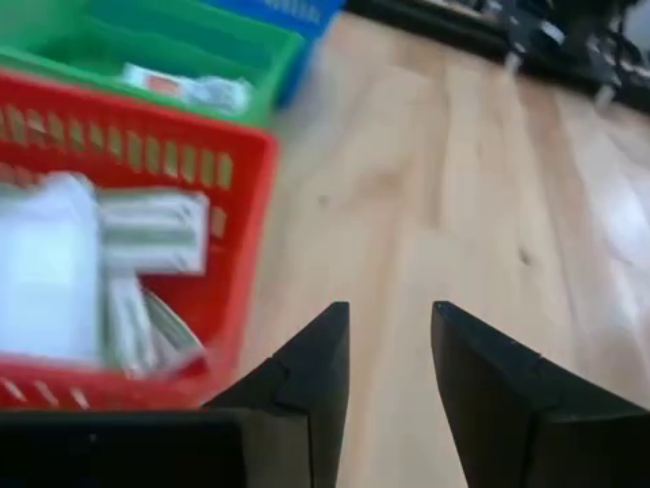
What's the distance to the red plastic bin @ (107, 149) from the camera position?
approx. 0.174 m

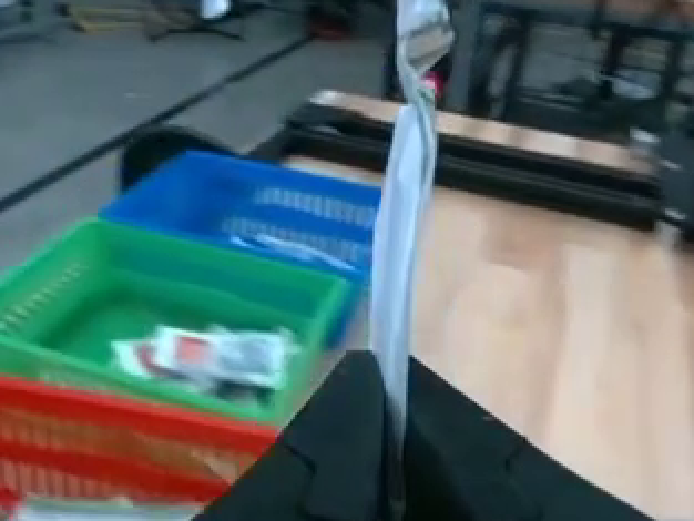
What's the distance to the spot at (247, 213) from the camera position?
approx. 0.481 m

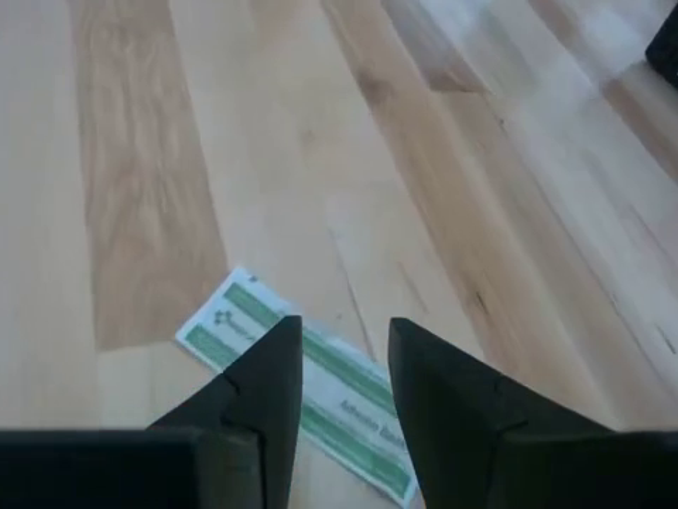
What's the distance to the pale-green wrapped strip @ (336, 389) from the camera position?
approx. 0.149 m

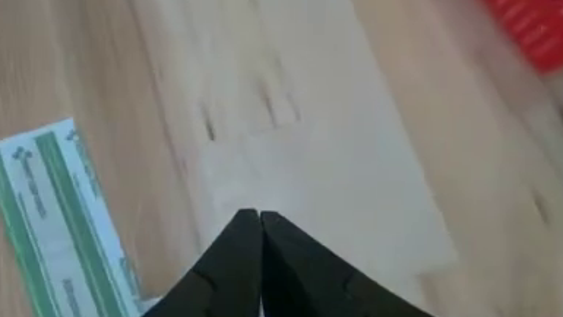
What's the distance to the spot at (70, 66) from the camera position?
approx. 0.178 m

